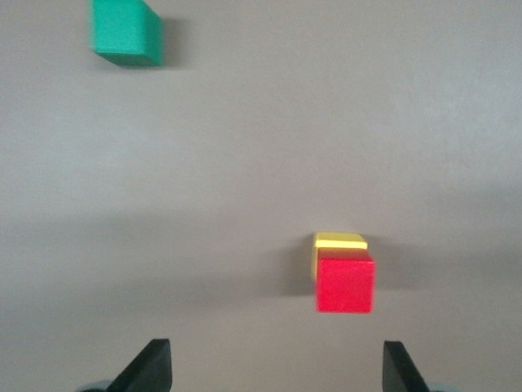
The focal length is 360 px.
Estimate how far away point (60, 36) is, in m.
0.386
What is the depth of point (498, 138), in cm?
39.1
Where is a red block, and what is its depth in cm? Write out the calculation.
Location: (345, 269)
Edges: (343, 312), (346, 249)
Apparent size = √((346 − 343)² + (312 − 249)²) = 63 px
True size ≈ 5.8 cm
Distance from the camera = focal length × true size ÷ apparent size = 360 × 5.8 ÷ 63 = 33.1 cm
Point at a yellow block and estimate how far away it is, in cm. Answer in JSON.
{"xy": [349, 241], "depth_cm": 36.7}
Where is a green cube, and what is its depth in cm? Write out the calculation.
Location: (126, 30)
Edges: (90, 32), (162, 32)
Apparent size = 162 − 90 = 72 px
True size ≈ 6.6 cm
Distance from the camera = focal length × true size ÷ apparent size = 360 × 6.6 ÷ 72 = 33.0 cm
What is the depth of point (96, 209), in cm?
41.5
